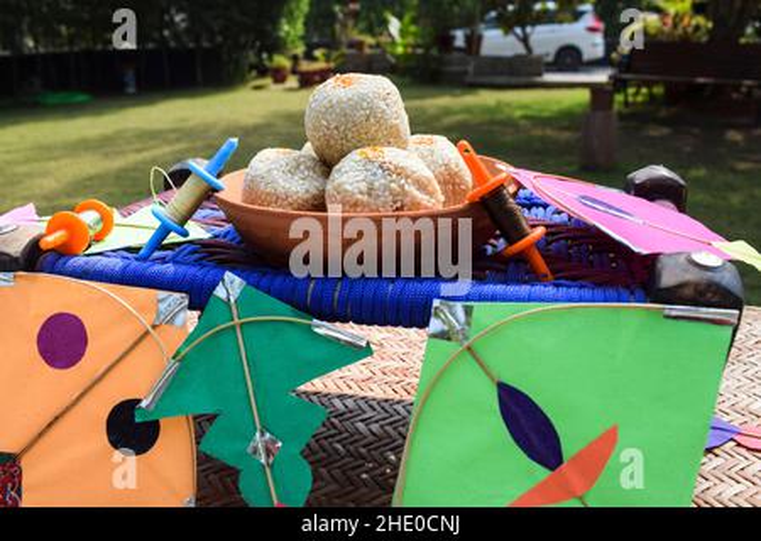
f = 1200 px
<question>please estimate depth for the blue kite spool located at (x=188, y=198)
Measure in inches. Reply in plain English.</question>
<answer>From the viewpoint of this photo, the blue kite spool located at (x=188, y=198) is 30.6 inches away.</answer>
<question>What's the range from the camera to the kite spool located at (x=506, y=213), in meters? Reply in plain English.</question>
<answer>The kite spool located at (x=506, y=213) is at a depth of 0.729 meters.</answer>
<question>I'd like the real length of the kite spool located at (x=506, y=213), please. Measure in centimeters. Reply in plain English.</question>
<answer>The longest side of the kite spool located at (x=506, y=213) is approximately 10.0 centimeters.</answer>
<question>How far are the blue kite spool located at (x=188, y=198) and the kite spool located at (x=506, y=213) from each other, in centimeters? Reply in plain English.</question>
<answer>The blue kite spool located at (x=188, y=198) and the kite spool located at (x=506, y=213) sit about 20.7 centimeters from each other.</answer>
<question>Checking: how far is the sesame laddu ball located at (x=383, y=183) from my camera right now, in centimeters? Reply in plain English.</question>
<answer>The sesame laddu ball located at (x=383, y=183) sits 72.2 centimeters from the camera.</answer>
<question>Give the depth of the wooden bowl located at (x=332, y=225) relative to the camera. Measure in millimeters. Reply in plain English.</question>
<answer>The z-distance from the camera to the wooden bowl located at (x=332, y=225) is 712 millimeters.</answer>
